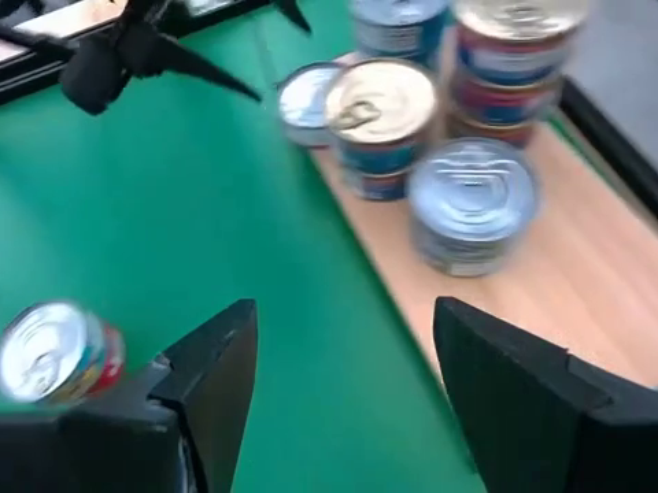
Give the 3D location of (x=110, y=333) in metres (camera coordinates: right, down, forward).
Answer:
(-0.202, 0.080, 0.397)

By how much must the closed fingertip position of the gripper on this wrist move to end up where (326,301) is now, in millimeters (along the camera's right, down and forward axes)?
(-5, 32, 297)

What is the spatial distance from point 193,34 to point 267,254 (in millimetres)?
403

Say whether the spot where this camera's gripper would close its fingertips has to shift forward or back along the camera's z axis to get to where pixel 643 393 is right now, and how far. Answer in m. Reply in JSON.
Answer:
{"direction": "back", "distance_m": 0.044}

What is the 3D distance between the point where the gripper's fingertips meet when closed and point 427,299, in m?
0.25

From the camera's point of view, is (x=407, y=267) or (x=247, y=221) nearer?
(x=407, y=267)

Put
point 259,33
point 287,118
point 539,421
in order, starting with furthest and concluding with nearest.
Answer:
point 259,33 → point 287,118 → point 539,421

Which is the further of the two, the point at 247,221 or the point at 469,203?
the point at 247,221

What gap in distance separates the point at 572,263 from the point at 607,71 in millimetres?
1554

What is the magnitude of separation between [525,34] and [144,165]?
42.0 centimetres

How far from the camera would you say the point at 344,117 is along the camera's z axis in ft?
1.12

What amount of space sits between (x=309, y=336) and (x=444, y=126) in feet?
0.73

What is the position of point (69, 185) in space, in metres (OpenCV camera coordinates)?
(-0.320, -0.075, 0.525)

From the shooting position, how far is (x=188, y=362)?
7.1 cm

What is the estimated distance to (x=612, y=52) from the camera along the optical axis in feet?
5.28

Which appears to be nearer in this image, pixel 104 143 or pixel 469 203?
pixel 469 203

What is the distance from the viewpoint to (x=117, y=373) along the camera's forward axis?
0.39m

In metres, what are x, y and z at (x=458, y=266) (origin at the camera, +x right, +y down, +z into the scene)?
(0.094, 0.015, 0.334)

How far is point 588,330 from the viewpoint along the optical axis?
1.064 ft

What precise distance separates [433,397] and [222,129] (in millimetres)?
380

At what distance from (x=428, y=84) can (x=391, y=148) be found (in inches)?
2.34

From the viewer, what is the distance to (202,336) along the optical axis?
8.3 cm

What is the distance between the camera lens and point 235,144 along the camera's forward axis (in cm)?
51.7

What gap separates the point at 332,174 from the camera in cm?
41.9

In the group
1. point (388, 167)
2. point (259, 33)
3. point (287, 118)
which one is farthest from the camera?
point (259, 33)

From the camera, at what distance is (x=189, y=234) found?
463 millimetres

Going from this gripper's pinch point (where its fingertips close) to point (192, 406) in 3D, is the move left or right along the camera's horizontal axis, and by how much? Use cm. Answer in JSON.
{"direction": "left", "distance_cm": 2.3}
